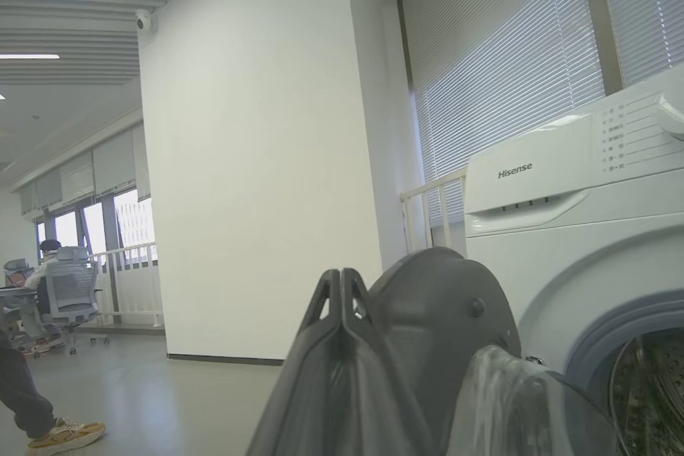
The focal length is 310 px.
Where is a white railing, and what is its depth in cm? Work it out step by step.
Pixel: (127, 280)
Edges: (122, 247), (131, 323)
Apparent size = sqrt((131 - 122)**2 + (323 - 247)**2) = 77 px
Physical size ~ 71.3 cm
Distance = focal length * physical size / apparent size = 310 * 71.3 / 77 = 287.1 cm
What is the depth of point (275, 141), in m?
1.801
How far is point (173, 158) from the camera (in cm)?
214.6
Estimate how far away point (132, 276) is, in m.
2.850
